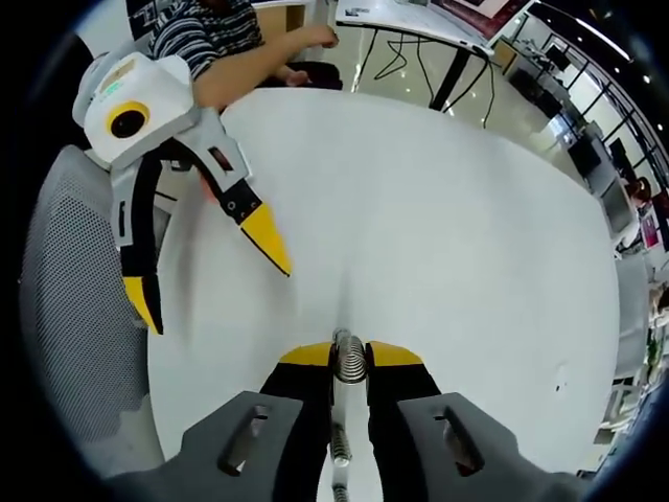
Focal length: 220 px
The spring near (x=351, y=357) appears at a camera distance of 10.2 centimeters.
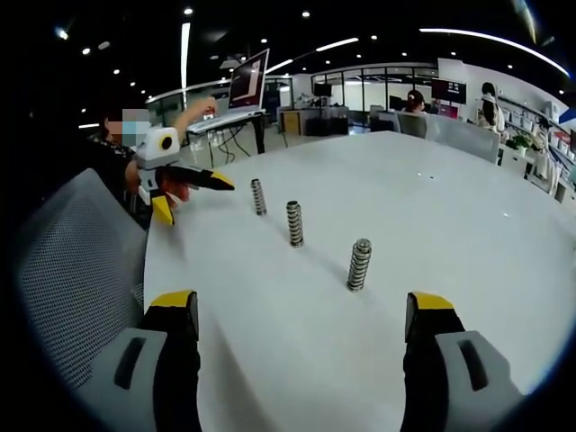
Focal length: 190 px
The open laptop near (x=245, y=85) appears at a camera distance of 64.7 centimeters.
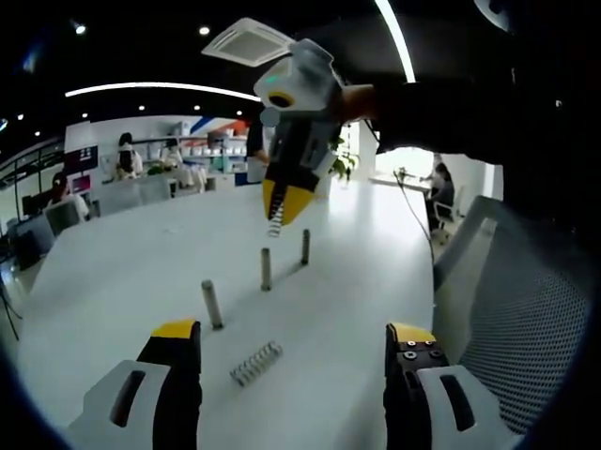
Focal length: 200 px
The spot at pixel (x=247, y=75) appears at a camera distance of 291.3 centimeters.
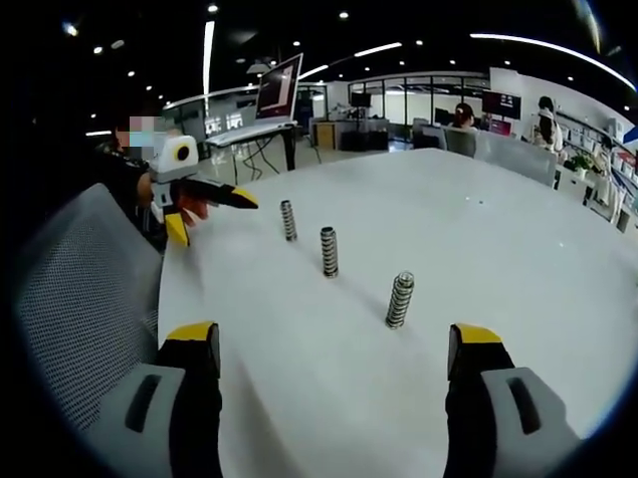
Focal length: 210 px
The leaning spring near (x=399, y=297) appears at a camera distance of 14.7 centimeters.
